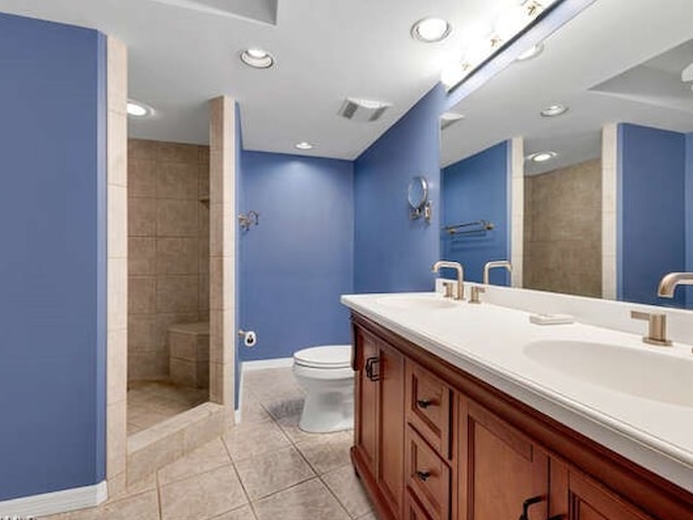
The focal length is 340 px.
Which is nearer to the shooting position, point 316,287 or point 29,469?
point 29,469

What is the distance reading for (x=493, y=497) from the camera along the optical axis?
0.69 metres

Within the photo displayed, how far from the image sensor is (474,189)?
165 cm

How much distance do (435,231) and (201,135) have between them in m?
2.09

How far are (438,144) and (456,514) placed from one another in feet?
5.49

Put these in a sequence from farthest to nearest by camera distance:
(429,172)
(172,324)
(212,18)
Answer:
1. (172,324)
2. (429,172)
3. (212,18)

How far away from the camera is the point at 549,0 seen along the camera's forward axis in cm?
114

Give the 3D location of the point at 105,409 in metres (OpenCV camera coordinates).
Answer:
(-1.04, 0.65, 1.57)

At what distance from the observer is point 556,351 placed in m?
0.86

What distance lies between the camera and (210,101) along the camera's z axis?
222 cm

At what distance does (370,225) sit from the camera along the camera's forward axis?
3.13 meters

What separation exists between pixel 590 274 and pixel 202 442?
82.6 inches

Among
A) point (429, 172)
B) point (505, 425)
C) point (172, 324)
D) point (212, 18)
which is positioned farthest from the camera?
point (172, 324)

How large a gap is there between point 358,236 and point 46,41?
2488mm

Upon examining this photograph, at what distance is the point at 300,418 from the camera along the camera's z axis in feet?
7.50

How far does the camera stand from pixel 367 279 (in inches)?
125

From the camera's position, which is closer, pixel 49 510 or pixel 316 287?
pixel 49 510

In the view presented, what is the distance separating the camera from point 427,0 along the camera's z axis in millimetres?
1264

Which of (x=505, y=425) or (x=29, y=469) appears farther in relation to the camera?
(x=29, y=469)

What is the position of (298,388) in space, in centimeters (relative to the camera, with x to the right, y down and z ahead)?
(-38, 104, 283)

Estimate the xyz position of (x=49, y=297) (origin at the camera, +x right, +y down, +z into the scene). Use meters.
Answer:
(-1.22, 0.16, 1.49)

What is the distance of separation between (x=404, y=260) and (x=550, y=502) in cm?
192

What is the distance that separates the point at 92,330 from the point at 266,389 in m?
1.57
